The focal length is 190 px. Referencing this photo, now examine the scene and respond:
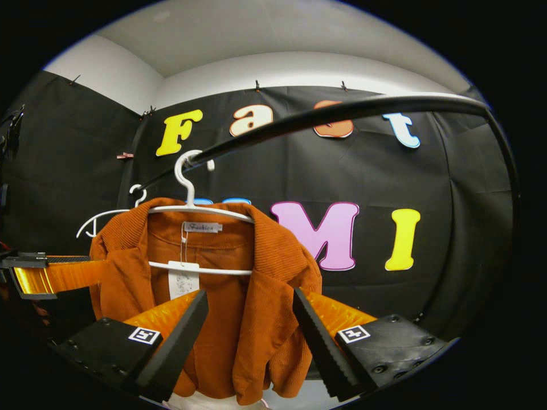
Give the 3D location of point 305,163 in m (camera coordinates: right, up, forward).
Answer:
(0.128, 0.188, 0.700)

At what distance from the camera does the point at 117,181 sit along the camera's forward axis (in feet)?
2.378

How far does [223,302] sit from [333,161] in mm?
667

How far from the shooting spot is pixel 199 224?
23.8 cm

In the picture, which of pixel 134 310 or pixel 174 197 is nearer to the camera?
pixel 134 310

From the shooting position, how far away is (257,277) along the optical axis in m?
0.207

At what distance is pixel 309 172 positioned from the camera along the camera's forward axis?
690 mm

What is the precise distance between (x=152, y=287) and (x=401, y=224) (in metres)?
0.807

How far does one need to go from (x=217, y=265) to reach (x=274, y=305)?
0.103 meters

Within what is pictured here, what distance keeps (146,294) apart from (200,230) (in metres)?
0.137

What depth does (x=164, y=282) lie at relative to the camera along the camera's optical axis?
0.700 ft

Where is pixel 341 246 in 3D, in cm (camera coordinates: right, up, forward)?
(25.0, -16.7, 61.7)

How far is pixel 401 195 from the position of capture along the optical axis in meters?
0.622

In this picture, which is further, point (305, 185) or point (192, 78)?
point (192, 78)

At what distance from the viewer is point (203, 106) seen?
0.812 metres

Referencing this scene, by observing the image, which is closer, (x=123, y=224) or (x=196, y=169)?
(x=123, y=224)

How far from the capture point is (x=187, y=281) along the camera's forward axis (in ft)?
0.725

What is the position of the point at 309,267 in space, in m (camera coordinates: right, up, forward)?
(0.051, -0.096, 0.232)

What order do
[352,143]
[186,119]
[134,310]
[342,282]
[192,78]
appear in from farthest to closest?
[192,78] → [186,119] → [352,143] → [342,282] → [134,310]

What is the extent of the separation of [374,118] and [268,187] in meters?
0.678

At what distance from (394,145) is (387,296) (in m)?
0.742

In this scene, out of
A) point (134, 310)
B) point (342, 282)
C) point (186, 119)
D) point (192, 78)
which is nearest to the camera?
point (134, 310)

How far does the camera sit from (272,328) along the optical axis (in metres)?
0.195
